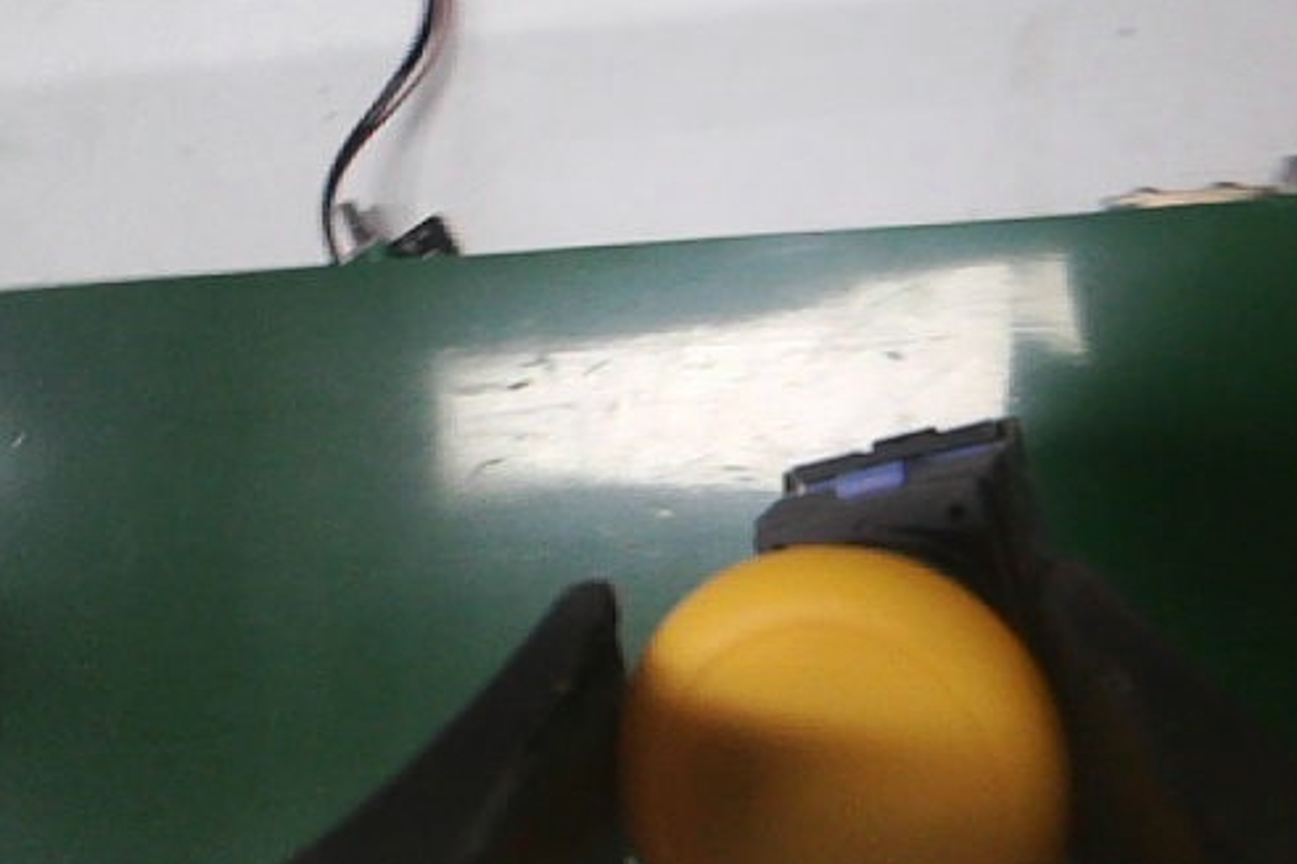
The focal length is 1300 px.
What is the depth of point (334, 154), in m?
0.383
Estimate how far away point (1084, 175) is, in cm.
33.6
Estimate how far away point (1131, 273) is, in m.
0.264
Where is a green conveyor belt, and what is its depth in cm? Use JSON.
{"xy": [246, 593], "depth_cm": 30.2}
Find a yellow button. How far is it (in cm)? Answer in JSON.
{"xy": [849, 762], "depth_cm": 9.1}
